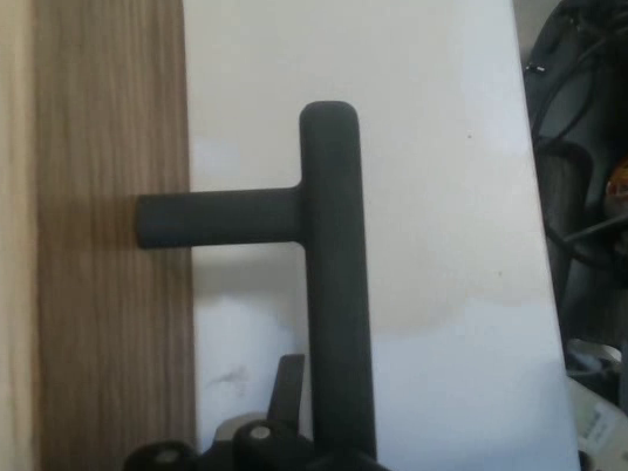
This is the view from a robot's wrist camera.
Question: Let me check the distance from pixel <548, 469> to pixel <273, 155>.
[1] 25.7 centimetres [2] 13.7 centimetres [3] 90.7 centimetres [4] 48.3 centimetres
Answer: 2

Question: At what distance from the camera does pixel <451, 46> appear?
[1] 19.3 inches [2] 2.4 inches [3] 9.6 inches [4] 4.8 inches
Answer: 3

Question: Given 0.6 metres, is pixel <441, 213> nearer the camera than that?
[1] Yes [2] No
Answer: 1

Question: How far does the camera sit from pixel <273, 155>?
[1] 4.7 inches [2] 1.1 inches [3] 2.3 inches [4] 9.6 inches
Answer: 4

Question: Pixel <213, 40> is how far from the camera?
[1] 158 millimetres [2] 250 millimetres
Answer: 2

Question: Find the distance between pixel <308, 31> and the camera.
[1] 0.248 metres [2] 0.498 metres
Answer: 1

